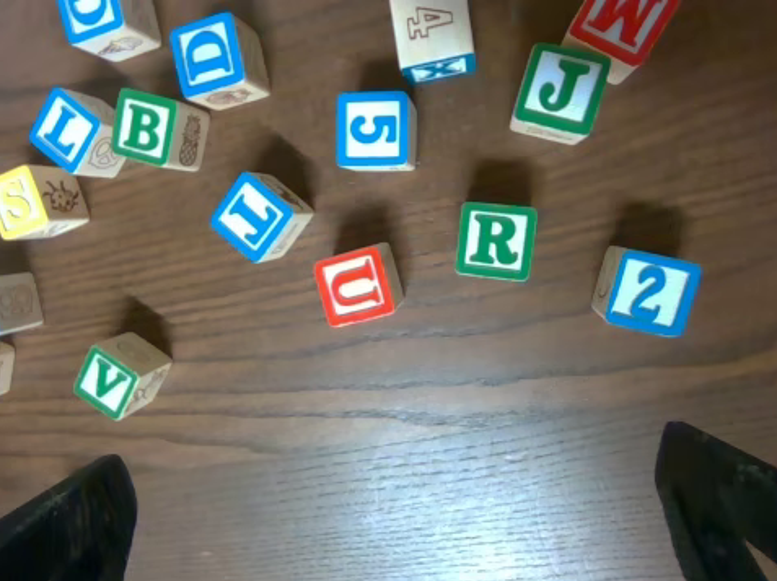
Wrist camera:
> Determine whether the green picture cube at x=499, y=227 is wider than 7 centimetres.
1: Yes
2: No
2
> In this picture, how far from the camera is the green picture cube at x=499, y=227?
1: 14.4 centimetres
2: 31.5 centimetres
3: 21.3 centimetres
3
> Checking: how far is the green picture cube at x=499, y=227 from the cropped cube at x=215, y=46?
1: 21.6 centimetres
2: 14.3 centimetres
2
> Give the depth of the cropped cube at x=215, y=46 relative to the camera.
1: 8.2 centimetres
2: 13.6 centimetres
3: 37.3 centimetres
4: 22.6 centimetres
4
